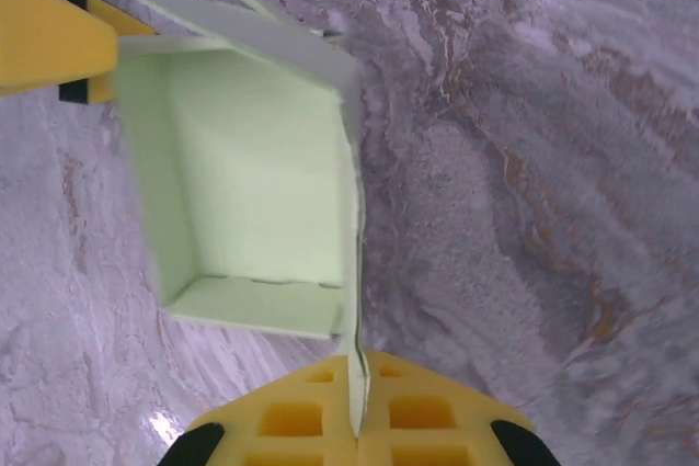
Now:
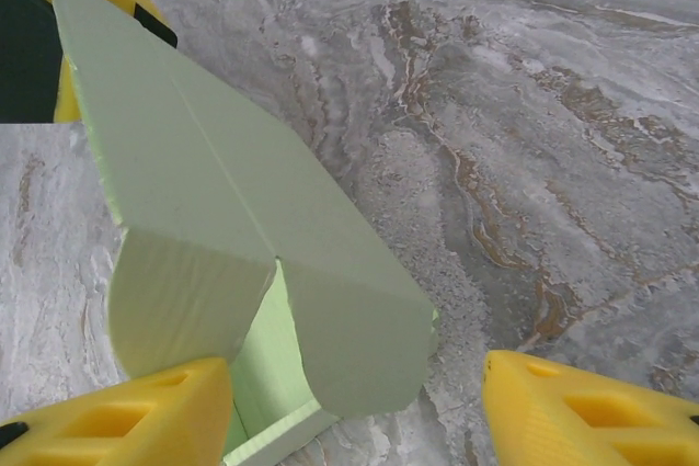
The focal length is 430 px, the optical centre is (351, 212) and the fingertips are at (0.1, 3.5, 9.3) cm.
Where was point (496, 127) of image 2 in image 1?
[544, 121]
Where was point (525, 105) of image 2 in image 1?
[572, 95]
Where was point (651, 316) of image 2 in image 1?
[698, 320]
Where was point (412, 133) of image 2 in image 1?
[457, 127]
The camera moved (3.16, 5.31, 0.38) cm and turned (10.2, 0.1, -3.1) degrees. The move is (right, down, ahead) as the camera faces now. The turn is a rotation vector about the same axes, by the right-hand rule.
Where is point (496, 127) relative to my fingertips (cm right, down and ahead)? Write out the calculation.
Match in image 1: (544, 121)
Lens distortion: small
Without the rotation = (544, 121) rotated by (-10.2, -0.1, 3.1) degrees = (542, 209)
Parallax in y = 209 - 127 = 82 px
Pixels from centre = 209 - 212 = -3 px
Depth = (focal length * move down - pixels from centre * move ahead) / parallax = (430 * 5.31 - (-3) * 0.38) / 82 = (2283.3 - (-1.14)) / 82 = 2284.44 / 82 = 27.9 cm
Right of the camera = (x - centre x) * depth / focal length = (496 - 351) * 27.9 / 430 = 9.4 cm
Down from the camera = (y - centre y) * depth / focal length = (127 - 212) * 27.9 / 430 = -5.5 cm
From the fingertips = (right, down, depth) - fingertips = (9.4, -5.5, 27.9) - (0.1, 3.5, 9.3) = (9.3, -9.0, 18.6) cm
Would the fingertips close on that exact spot? no
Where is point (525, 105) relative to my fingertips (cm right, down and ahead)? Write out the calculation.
Match in image 1: (572, 95)
Lens distortion: small
Without the rotation = (572, 95) rotated by (-10.2, -0.1, 3.1) degrees = (568, 186)
Parallax in y = 186 - 105 = 81 px
Pixels from centre = 186 - 212 = -26 px
Depth = (focal length * move down - pixels from centre * move ahead) / parallax = (430 * 5.31 - (-26) * 0.38) / 81 = (2283.3 - (-9.88)) / 81 = 2293.18 / 81 = 28.3 cm
Right of the camera: about 11.6 cm
Down from the camera: about -7.1 cm
From the fingertips = (right, down, depth) - fingertips = (11.6, -7.1, 28.3) - (0.1, 3.5, 9.3) = (11.5, -10.6, 19.0) cm
Would the fingertips close on that exact spot? no
